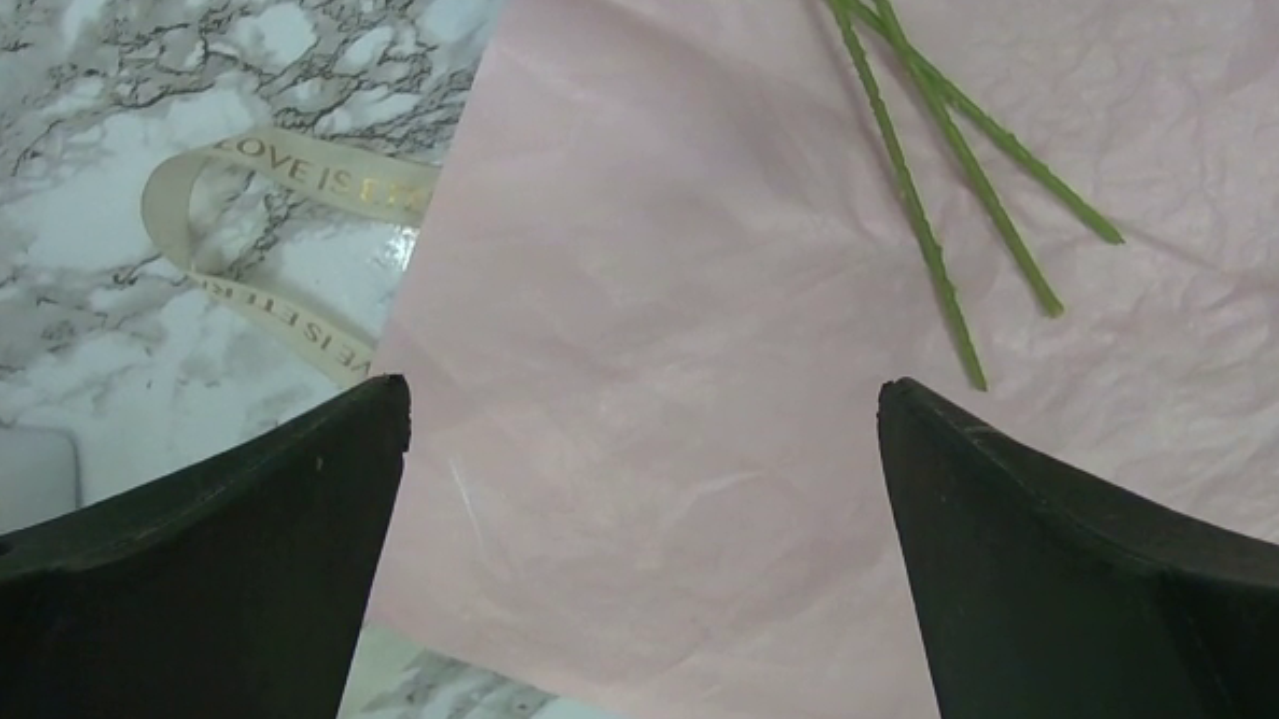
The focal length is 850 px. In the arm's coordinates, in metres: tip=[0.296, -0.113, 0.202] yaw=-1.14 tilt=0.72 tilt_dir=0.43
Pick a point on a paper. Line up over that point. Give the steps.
Paper: at (662, 302)
Spot straight below the gripper: (658, 266)
Offset right in the picture ≈ 0.001 m
Offset up in the picture ≈ -0.014 m
Picture right, in the arm's axes = (cos(yaw), sin(yaw)) = (cos(-1.14), sin(-1.14)) = (0.418, -0.909)
Picture up, in the arm's axes = (-sin(yaw), cos(yaw)) = (0.909, 0.418)
Move = offset right × picture right + offset up × picture up = 0.001 × (0.418, -0.909) + (-0.014) × (0.909, 0.418) = (-0.012, -0.007) m
Target = tip + move = (0.296, -0.113) + (-0.012, -0.007) = (0.284, -0.120) m
Distance to move = √((-0.012)² + (-0.007)²) = 0.014 m
Lined up already (within 0.02 m)? 0.014 < 0.02, so yes
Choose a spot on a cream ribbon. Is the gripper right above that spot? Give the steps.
Cream ribbon: at (356, 181)
Spot straight below the gripper: (658, 266)
Offset right in the picture ≈ -0.117 m
Offset up in the picture ≈ 0.034 m
Picture right, in the arm's axes = (cos(yaw), sin(yaw)) = (cos(-1.14), sin(-1.14)) = (0.418, -0.909)
Picture up, in the arm's axes = (-sin(yaw), cos(yaw)) = (0.909, 0.418)
Move = offset right × picture right + offset up × picture up = -0.117 × (0.418, -0.909) + 0.034 × (0.909, 0.418) = (-0.018, 0.121) m
Target = tip + move = (0.296, -0.113) + (-0.018, 0.121) = (0.278, 0.008) m
Distance to move = √((-0.018)² + 0.121²) = 0.122 m
Lined up (within 0.02 m)? 0.122 ≥ 0.02, so no
